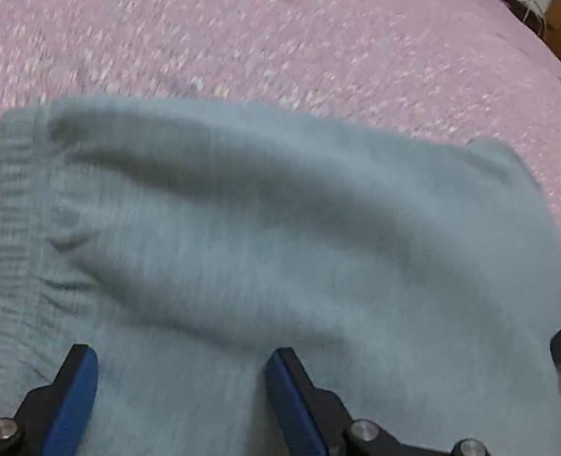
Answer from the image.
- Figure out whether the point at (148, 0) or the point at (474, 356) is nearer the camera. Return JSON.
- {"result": "point at (474, 356)"}
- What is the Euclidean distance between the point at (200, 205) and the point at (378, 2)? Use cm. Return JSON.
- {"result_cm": 40.8}
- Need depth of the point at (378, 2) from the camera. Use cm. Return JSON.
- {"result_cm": 40.5}
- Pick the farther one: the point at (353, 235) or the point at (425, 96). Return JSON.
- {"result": "point at (425, 96)"}
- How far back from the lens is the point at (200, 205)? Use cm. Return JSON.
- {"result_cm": 13.8}
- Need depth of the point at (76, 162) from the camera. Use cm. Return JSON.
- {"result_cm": 13.4}
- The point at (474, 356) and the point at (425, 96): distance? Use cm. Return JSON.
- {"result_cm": 19.5}
